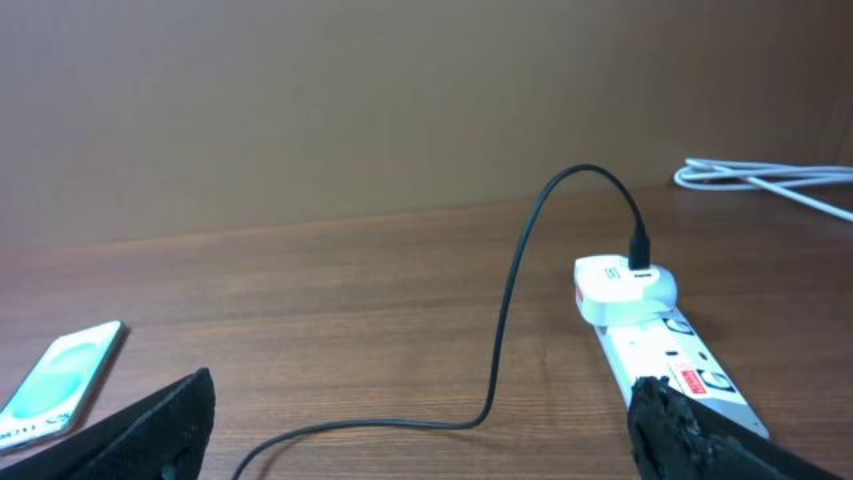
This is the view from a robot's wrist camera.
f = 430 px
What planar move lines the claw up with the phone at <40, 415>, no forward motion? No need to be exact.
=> 31 centimeters to the left and 21 centimeters down in the gripper's own frame.
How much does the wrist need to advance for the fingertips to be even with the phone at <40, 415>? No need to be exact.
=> 18 centimeters forward.
